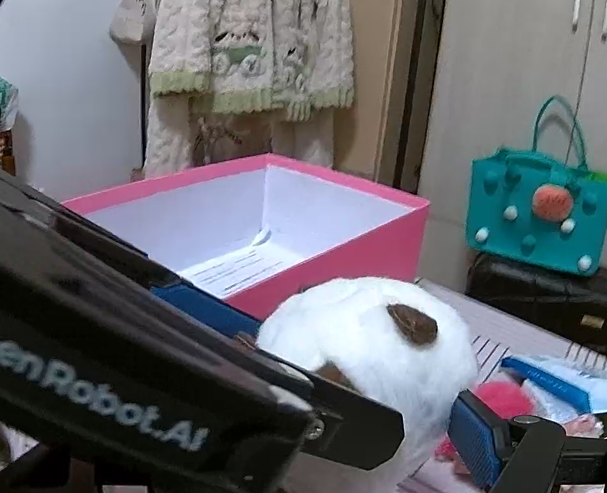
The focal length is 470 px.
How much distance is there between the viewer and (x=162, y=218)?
0.445 meters

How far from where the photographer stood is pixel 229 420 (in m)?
0.060

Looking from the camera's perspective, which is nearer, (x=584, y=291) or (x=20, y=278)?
(x=20, y=278)

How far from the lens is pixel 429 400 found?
0.126 metres

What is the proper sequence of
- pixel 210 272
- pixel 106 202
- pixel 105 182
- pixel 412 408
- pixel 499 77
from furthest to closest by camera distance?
pixel 105 182 → pixel 499 77 → pixel 210 272 → pixel 106 202 → pixel 412 408

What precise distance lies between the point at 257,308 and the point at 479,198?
31.53 inches

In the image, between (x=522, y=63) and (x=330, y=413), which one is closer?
(x=330, y=413)

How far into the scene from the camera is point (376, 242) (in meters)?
0.355

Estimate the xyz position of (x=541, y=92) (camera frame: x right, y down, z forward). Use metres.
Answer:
(0.543, -0.374, 0.977)

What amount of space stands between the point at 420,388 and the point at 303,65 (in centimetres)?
121.1

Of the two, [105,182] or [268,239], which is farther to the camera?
[105,182]

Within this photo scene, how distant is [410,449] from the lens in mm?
128

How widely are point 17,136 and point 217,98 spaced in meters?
0.738

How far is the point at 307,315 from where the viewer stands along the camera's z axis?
147mm

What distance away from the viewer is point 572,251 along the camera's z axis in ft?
2.852

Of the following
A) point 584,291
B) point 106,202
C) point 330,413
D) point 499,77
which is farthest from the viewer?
point 499,77

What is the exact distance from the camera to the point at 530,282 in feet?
2.953

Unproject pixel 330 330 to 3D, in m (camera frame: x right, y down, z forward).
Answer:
(0.008, 0.025, 0.139)

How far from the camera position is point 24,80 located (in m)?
1.232

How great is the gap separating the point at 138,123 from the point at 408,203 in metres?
1.423

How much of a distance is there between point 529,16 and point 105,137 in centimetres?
135.0

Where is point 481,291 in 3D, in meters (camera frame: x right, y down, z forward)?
(0.375, 0.092, 0.960)

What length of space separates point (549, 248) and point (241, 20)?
2.750 ft
